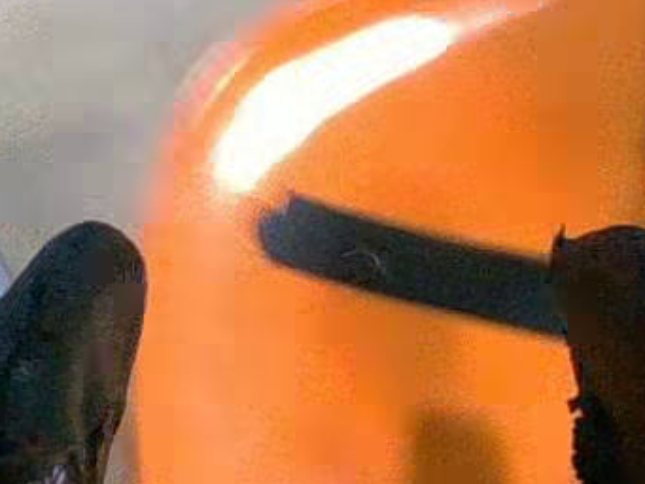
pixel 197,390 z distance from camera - 0.147m
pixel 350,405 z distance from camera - 0.148m
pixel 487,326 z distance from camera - 0.154m
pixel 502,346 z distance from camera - 0.152m
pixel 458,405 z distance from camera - 0.147m
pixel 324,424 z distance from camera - 0.146m
